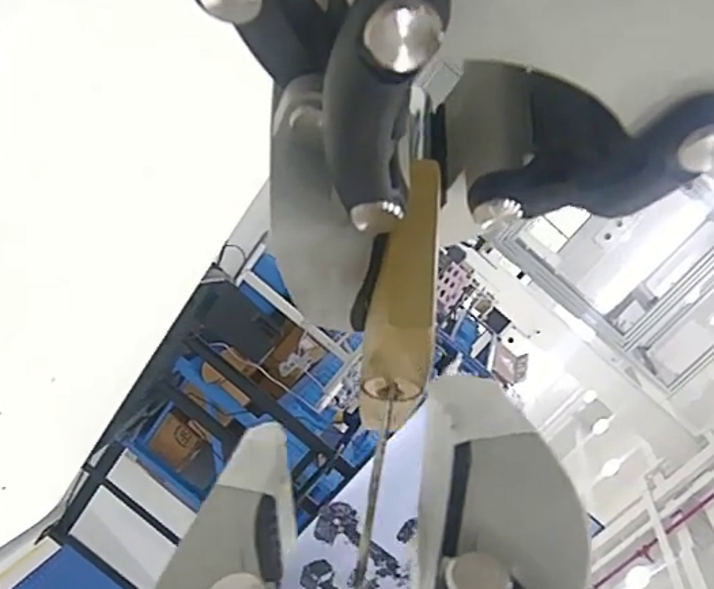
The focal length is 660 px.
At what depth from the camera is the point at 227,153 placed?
1.517 feet

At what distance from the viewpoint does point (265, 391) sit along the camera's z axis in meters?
2.606

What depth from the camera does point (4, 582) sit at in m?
2.761

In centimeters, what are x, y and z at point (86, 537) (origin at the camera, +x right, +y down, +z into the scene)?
(-127.2, 112.6, 288.2)

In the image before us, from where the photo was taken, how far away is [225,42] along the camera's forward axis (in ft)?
1.214

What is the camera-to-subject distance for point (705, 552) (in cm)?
506.2

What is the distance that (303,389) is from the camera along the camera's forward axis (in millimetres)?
2688

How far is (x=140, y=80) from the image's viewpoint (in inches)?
12.91

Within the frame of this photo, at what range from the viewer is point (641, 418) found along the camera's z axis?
19.380 ft

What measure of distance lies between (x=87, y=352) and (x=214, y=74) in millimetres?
235

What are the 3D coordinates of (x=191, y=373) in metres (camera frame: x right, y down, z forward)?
(-0.623, 0.293, 2.487)

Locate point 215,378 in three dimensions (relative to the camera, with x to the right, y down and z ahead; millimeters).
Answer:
(-536, 319, 2524)

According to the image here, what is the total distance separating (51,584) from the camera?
9.310 ft
